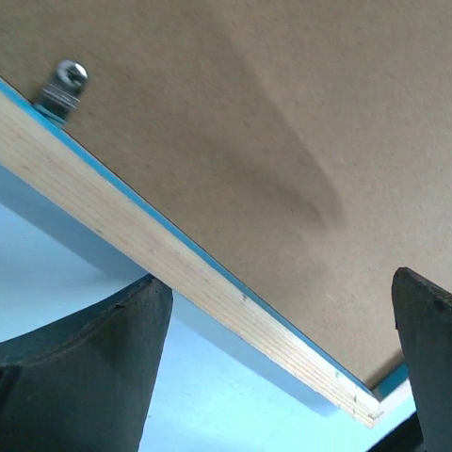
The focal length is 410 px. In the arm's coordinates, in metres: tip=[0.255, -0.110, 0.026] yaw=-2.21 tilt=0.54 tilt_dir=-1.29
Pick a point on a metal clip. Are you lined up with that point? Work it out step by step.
Metal clip: pixel (58, 99)
Spot straight below the gripper: (267, 255)
Error right in the image ≈ -0.061 m
Error up in the image ≈ 0.065 m
Image right, in the arm's axes = (cos(yaw), sin(yaw)) = (cos(-2.21), sin(-2.21)) = (-0.597, -0.803)
Image up, in the arm's axes = (-sin(yaw), cos(yaw)) = (0.803, -0.597)
Move = error right × image right + error up × image up = -0.061 × (-0.597, -0.803) + 0.065 × (0.803, -0.597) = (0.089, 0.010) m
Target = tip + move = (0.255, -0.110) + (0.089, 0.010) = (0.344, -0.100) m
Distance to move = √(0.089² + 0.010²) = 0.090 m
Lined up (within 0.02 m)? 0.090 ≥ 0.02, so no
